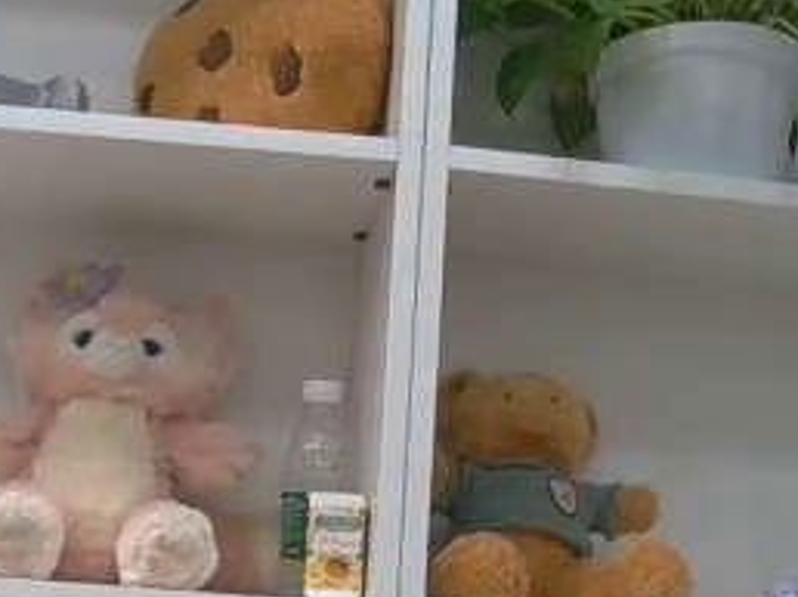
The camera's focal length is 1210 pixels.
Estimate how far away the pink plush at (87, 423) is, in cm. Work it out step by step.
Real size ≈ 19.5 cm
Edges: (2, 417), (243, 434)
Size in the image = √((243 - 2)² + (434 - 417)²) = 242 px
Depth = focal length × real size / size in the image = 1210 × 19.5 / 242 = 97.5 cm
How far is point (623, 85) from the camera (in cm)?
98.9
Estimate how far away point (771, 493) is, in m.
1.151
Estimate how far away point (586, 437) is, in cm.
105.2
